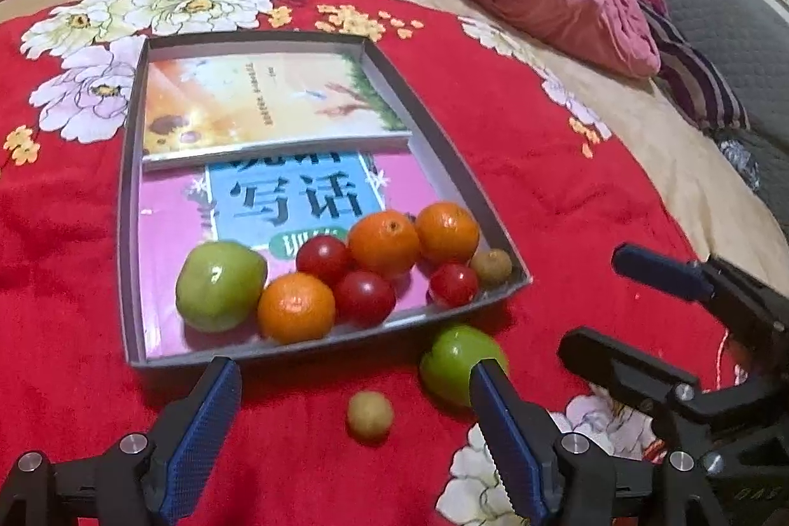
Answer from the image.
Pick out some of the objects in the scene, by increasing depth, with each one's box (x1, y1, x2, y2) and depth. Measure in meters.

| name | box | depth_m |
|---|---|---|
| green apple | [175, 241, 268, 333] | 0.169 |
| orange fruit | [257, 272, 336, 344] | 0.180 |
| small brown round fruit | [347, 391, 394, 442] | 0.180 |
| green apple | [420, 324, 508, 407] | 0.196 |
| red tomato | [334, 271, 397, 327] | 0.198 |
| red tomato | [296, 235, 353, 287] | 0.206 |
| orange fruit | [346, 210, 420, 279] | 0.207 |
| red tomato | [429, 263, 479, 308] | 0.220 |
| small brown round fruit | [470, 249, 514, 289] | 0.226 |
| orange fruit | [415, 202, 480, 264] | 0.232 |
| pink book | [137, 151, 437, 359] | 0.245 |
| gray shallow box | [118, 31, 532, 385] | 0.292 |

